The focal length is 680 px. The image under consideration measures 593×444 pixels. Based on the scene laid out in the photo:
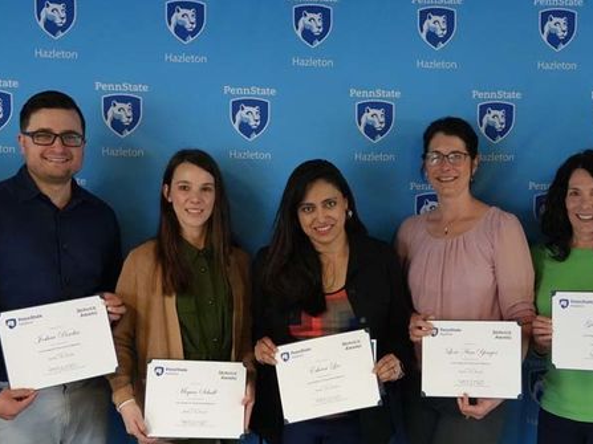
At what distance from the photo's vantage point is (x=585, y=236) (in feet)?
7.14

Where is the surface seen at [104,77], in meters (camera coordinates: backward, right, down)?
(-2.55, -0.68, -0.51)

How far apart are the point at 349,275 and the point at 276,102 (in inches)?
30.8

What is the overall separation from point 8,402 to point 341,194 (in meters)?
1.15

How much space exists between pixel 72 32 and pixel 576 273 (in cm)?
194

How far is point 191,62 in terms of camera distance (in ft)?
8.37

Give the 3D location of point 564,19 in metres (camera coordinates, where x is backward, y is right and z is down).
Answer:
(-2.56, 1.01, -0.76)

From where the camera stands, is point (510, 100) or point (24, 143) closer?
point (24, 143)

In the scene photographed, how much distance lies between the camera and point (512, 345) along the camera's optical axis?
6.57 feet

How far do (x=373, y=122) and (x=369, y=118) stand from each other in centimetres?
2

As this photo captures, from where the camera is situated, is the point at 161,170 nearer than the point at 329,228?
No

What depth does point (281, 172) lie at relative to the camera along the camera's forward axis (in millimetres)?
2559

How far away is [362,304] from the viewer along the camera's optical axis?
208cm

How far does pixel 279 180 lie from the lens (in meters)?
2.56

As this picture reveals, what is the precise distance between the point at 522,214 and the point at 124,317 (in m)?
1.49

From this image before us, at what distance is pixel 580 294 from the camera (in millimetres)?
2035

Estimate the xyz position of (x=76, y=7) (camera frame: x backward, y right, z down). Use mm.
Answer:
(-2550, -774, -756)

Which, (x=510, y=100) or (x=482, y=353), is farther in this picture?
(x=510, y=100)

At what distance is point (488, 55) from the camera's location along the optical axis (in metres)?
2.55

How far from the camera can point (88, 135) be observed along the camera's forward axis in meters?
2.56

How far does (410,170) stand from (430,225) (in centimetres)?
36
